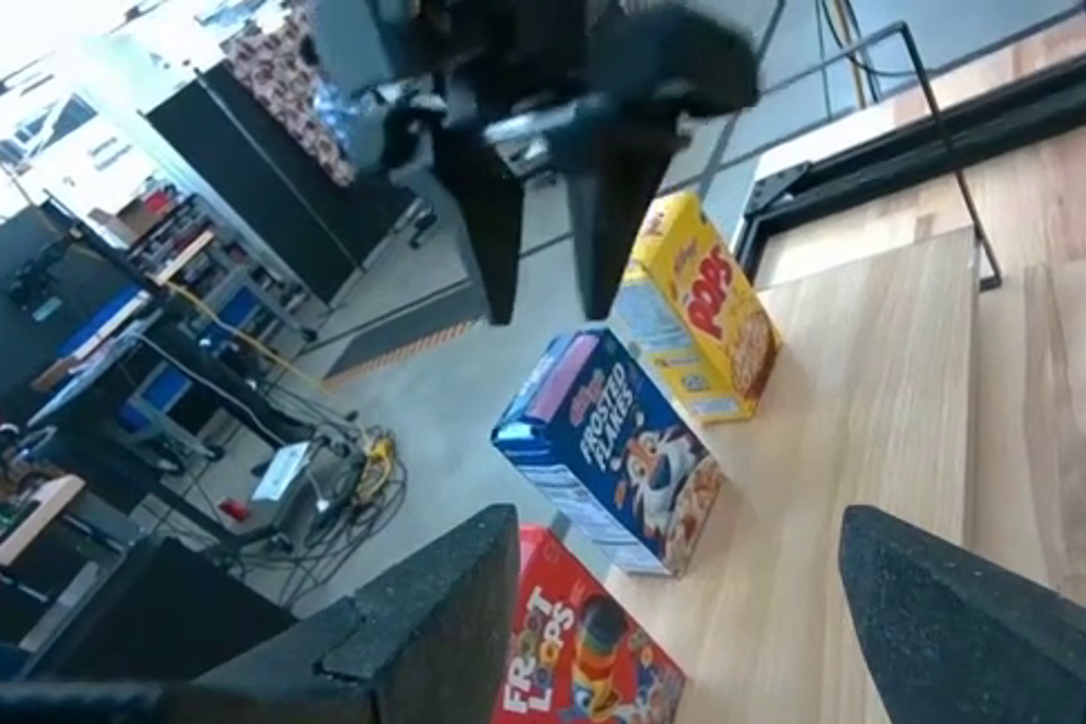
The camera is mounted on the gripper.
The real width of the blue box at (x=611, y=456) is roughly 8.3 centimetres.
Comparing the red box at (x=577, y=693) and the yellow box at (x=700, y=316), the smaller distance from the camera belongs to the red box.
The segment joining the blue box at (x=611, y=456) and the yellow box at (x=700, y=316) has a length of 10.7 centimetres.
